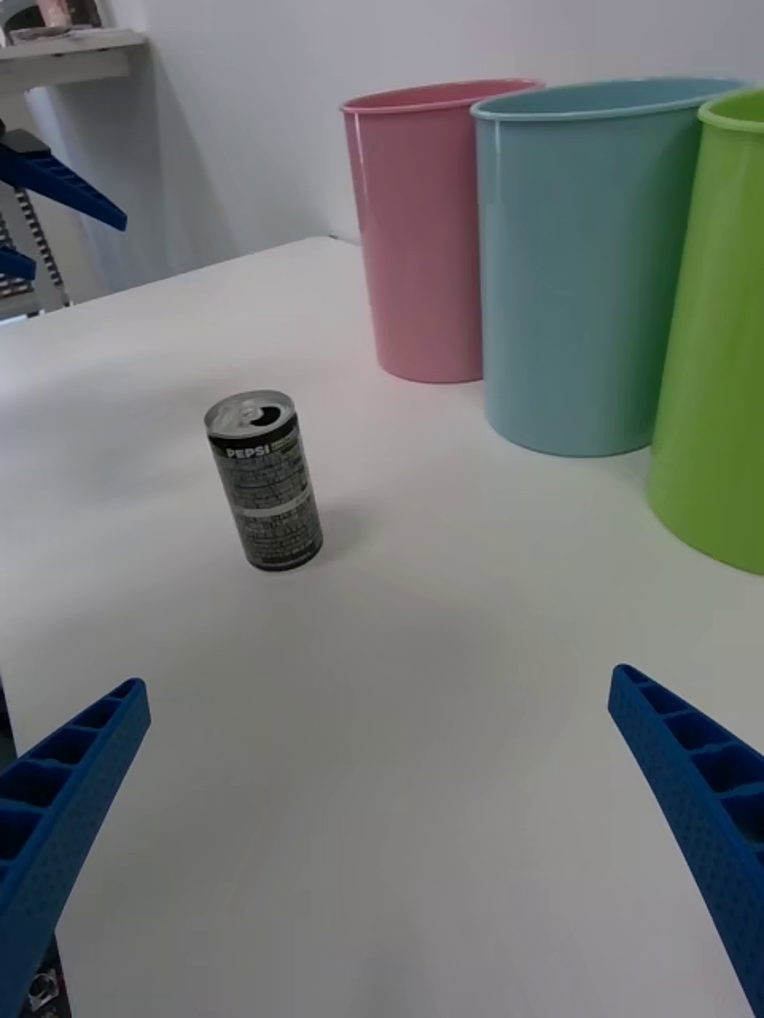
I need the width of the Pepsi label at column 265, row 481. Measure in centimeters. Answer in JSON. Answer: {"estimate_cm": 4.9}
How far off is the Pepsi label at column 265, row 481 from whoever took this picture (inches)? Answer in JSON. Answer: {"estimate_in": 13.9}
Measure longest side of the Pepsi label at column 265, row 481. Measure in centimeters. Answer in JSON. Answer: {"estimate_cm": 11.1}
